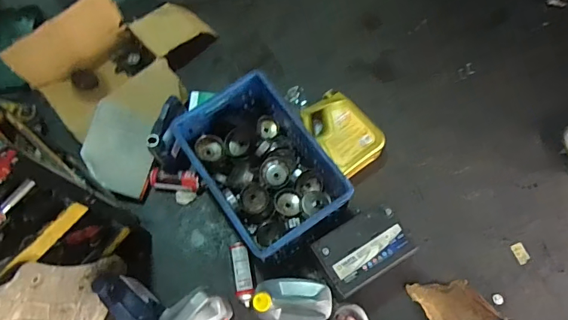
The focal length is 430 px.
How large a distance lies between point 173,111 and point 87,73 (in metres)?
0.487

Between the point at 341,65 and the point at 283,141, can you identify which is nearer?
the point at 283,141

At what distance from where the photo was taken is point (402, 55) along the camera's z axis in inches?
70.02

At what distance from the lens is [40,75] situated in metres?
1.441

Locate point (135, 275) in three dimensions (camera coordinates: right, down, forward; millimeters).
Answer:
(-469, 363, 1347)

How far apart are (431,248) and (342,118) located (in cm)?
50.7

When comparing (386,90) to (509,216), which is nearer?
(509,216)

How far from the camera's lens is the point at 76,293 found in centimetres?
115.4

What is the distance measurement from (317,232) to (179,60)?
0.803 m

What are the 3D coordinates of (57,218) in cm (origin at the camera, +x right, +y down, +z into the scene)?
(-52.4, 13.5, 98.9)

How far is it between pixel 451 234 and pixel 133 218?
101.6cm

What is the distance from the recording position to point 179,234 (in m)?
1.415

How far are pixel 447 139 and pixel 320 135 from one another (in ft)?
1.467

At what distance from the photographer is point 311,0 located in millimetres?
1591

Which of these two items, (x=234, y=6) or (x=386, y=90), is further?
(x=234, y=6)

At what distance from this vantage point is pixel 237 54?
1777 mm

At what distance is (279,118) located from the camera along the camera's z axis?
1373 millimetres

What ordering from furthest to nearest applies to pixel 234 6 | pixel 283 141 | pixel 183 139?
1. pixel 234 6
2. pixel 283 141
3. pixel 183 139

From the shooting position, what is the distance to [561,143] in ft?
4.882

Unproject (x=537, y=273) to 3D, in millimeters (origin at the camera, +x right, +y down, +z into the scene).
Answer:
(796, 356, 1343)

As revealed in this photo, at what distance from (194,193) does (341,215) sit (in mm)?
497

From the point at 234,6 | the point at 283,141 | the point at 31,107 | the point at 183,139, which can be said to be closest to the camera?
the point at 183,139

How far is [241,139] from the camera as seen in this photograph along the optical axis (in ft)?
4.599
